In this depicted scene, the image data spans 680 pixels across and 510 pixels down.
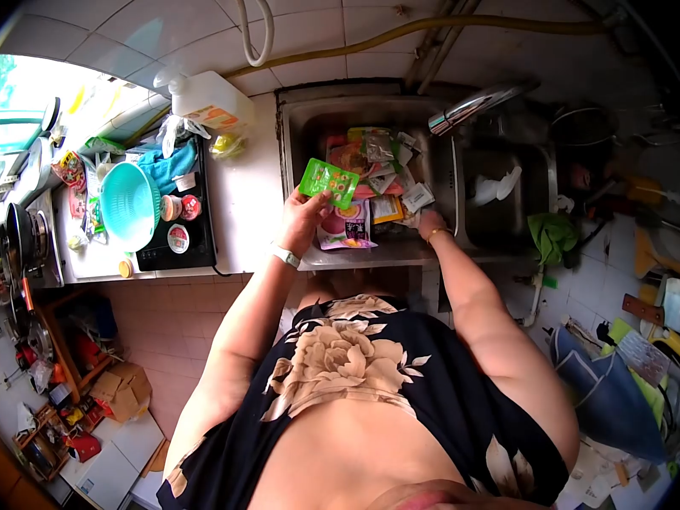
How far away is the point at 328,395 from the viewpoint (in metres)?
0.240

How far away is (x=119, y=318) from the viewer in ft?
5.515

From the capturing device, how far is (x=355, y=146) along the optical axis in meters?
0.678

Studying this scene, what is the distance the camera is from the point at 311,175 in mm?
468

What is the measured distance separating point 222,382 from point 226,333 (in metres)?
0.101

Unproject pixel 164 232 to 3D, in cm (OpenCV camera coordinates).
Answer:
(-42.6, -6.2, 52.8)

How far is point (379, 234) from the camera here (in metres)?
0.750

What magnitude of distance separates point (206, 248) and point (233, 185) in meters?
0.169

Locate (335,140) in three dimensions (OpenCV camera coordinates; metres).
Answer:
(-0.010, -0.327, 0.696)

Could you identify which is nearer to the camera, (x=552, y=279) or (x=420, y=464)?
(x=420, y=464)

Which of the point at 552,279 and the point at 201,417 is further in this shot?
the point at 552,279

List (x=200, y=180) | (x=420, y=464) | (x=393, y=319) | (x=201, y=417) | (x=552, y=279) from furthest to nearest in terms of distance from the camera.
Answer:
(x=552, y=279), (x=200, y=180), (x=393, y=319), (x=201, y=417), (x=420, y=464)

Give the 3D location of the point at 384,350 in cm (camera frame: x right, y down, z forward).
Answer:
(5.3, 11.0, 28.6)

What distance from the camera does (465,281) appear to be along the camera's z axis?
0.409m

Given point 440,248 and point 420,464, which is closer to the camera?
point 420,464

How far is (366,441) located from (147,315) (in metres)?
2.138

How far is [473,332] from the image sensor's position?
307 millimetres

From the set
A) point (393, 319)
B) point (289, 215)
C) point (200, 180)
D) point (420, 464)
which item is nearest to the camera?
point (420, 464)

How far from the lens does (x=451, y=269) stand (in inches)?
18.15

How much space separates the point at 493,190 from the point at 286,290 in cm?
50.2

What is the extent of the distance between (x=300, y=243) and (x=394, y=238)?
38.5 centimetres

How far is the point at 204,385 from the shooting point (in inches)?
10.50

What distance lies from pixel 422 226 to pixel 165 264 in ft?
2.274
